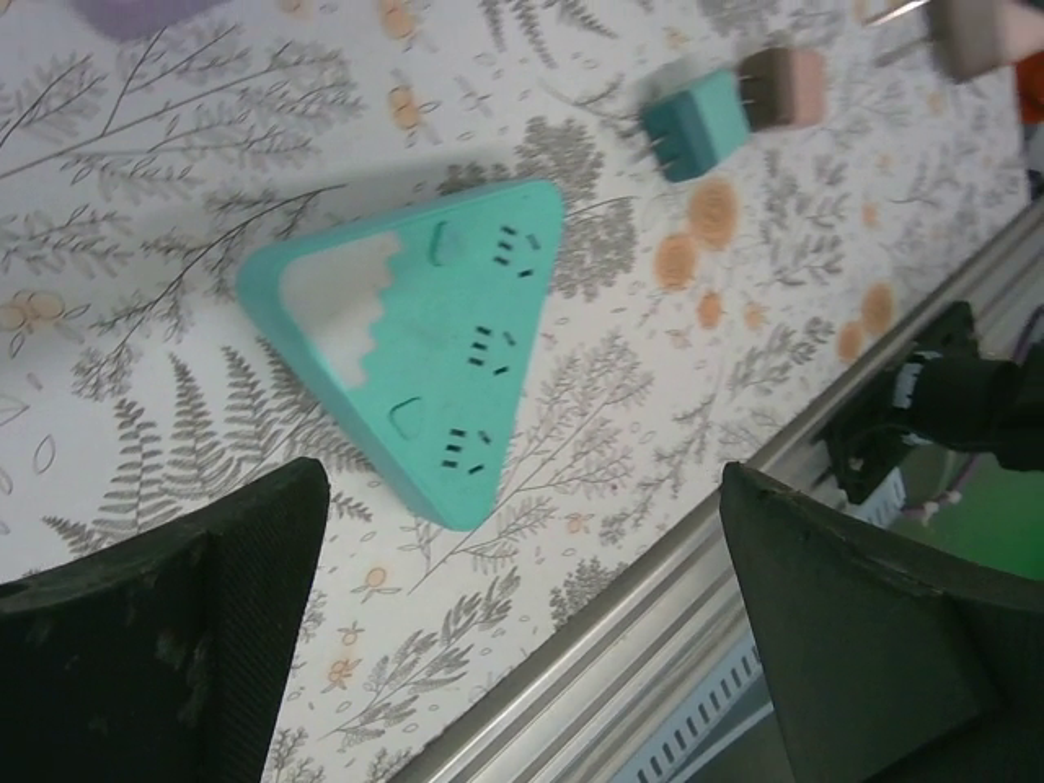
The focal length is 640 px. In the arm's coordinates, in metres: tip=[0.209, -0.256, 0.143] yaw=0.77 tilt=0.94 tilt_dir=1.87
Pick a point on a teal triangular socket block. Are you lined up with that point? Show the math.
Teal triangular socket block: at (403, 314)
Spot straight below the gripper: (384, 430)
Gap right in the image ≈ 0.006 m
Gap up in the image ≈ 0.042 m
Image right, in the arm's axes = (cos(yaw), sin(yaw)) = (cos(0.77), sin(0.77)) = (0.718, 0.696)
Image up, in the arm's axes = (-sin(yaw), cos(yaw)) = (-0.696, 0.718)
Move = gap right × image right + gap up × image up = 0.006 × (0.718, 0.696) + 0.042 × (-0.696, 0.718) = (-0.025, 0.034) m
Goal = tip + move = (0.209, -0.256) + (-0.025, 0.034) = (0.184, -0.222) m
Distance to move = √((-0.025)² + 0.034²) = 0.042 m
Lined up (within 0.02 m)? 0.042 ≥ 0.02, so no
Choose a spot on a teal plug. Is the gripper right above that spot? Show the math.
Teal plug: at (697, 126)
Spot straight below the gripper: (384, 430)
Gap right in the image ≈ 0.165 m
Gap up in the image ≈ 0.140 m
Image right, in the arm's axes = (cos(yaw), sin(yaw)) = (cos(0.77), sin(0.77)) = (0.718, 0.696)
Image up, in the arm's axes = (-sin(yaw), cos(yaw)) = (-0.696, 0.718)
Move = gap right × image right + gap up × image up = 0.165 × (0.718, 0.696) + 0.140 × (-0.696, 0.718) = (0.021, 0.215) m
Goal = tip + move = (0.209, -0.256) + (0.021, 0.215) = (0.230, -0.041) m
Distance to move = √(0.021² + 0.215²) = 0.216 m
Lined up (within 0.02 m)? 0.216 ≥ 0.02, so no
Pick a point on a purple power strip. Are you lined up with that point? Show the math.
Purple power strip: at (124, 25)
Spot straight below the gripper: (384, 430)
Gap right in the image ≈ -0.078 m
Gap up in the image ≈ 0.138 m
Image right, in the arm's axes = (cos(yaw), sin(yaw)) = (cos(0.77), sin(0.77)) = (0.718, 0.696)
Image up, in the arm's axes = (-sin(yaw), cos(yaw)) = (-0.696, 0.718)
Move = gap right × image right + gap up × image up = -0.078 × (0.718, 0.696) + 0.138 × (-0.696, 0.718) = (-0.152, 0.045) m
Goal = tip + move = (0.209, -0.256) + (-0.152, 0.045) = (0.057, -0.211) m
Distance to move = √((-0.152)² + 0.045²) = 0.159 m
Lined up (within 0.02 m)? 0.159 ≥ 0.02, so no
